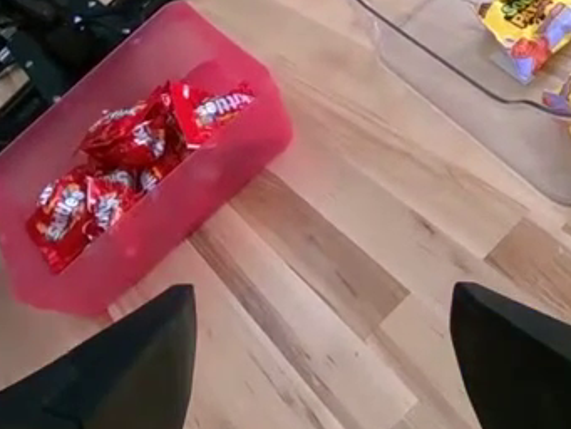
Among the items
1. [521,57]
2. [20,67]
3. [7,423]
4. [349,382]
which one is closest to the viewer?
[7,423]

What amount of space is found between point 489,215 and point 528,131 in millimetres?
67

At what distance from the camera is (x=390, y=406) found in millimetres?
320

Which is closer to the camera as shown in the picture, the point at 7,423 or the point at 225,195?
the point at 7,423

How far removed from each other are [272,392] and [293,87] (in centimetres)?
26.2

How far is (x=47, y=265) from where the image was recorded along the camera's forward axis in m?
0.467

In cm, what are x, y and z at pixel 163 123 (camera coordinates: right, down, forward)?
(-10.5, -7.9, 46.6)

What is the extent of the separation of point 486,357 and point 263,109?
13.34 inches

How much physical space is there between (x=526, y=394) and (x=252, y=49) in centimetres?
49.4

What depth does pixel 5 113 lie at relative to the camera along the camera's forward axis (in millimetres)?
632

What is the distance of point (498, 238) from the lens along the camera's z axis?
0.341m

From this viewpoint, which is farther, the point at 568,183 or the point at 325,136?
the point at 325,136

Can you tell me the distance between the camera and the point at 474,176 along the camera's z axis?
1.206 ft

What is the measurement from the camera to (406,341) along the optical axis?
13.19 inches

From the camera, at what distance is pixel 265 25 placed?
0.539 meters

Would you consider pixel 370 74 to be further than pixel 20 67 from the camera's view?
No

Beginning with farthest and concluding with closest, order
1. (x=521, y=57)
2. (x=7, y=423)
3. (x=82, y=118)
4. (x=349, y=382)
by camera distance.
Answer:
(x=82, y=118) → (x=521, y=57) → (x=349, y=382) → (x=7, y=423)

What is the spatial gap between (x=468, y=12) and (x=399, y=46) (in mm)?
59

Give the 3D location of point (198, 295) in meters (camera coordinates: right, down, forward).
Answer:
(-0.067, 0.062, 0.416)

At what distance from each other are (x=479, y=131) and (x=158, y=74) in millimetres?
313

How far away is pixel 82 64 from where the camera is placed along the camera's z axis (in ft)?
1.995

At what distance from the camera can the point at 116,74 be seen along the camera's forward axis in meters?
0.515

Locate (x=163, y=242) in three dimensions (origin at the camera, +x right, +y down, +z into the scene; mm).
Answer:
(-98, 22, 434)
